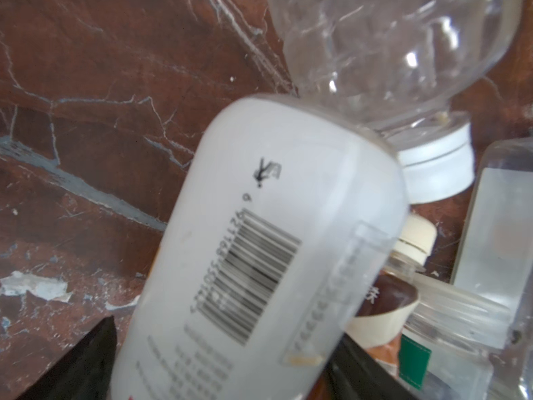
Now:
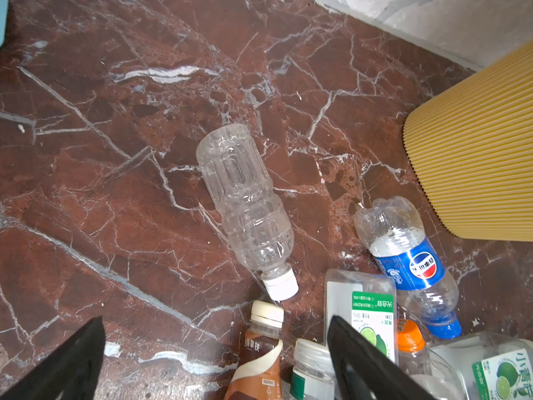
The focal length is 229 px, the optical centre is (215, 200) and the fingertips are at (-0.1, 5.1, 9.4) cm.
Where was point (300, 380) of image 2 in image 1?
[420, 351]
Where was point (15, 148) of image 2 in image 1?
out of view
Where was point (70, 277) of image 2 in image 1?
out of view
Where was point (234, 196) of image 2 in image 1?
out of view
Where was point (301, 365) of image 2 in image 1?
[423, 325]
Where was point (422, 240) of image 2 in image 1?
out of view
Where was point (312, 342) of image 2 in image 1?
[440, 282]
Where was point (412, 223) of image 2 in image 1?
out of view
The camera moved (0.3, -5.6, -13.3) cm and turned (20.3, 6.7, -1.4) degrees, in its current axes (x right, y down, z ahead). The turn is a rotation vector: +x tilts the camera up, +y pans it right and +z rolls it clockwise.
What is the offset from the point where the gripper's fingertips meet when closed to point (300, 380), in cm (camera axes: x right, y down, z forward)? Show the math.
In image 1: (420, 351)
Lens distortion: small
With the camera's turn undone = (420, 351) rotated by (-20.3, -6.7, 1.4) degrees = (435, 487)
Parallax in x = 435 - 300 = 135 px
Pixels from centre = 435 - 215 = 220 px
Depth = (focal length * move right - pixels from centre * move ahead) / parallax = (229 * 0.3 - 220 * (-13.3)) / 135 = (68.7 - (-2926)) / 135 = 2994.7 / 135 = 22.2 cm
Right of the camera ~ 8.3 cm
Down from the camera ~ 16.3 cm
From the fingertips = (right, down, depth) - fingertips = (8.3, 16.3, 22.2) - (-0.1, 5.1, 9.4) = (8.4, 11.2, 12.8) cm
Is that point where the fingertips would close? no
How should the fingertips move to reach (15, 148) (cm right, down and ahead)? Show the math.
In image 1: out of view, so can't triangulate
Depth ~ 22.5 cm
Right of the camera ~ -19.7 cm
Down from the camera ~ -4.8 cm
From the fingertips = (right, down, depth) - fingertips = (-19.7, -4.8, 22.5) - (-0.1, 5.1, 9.4) = (-19.6, -9.9, 13.1) cm
Is that point where the fingertips would close? no
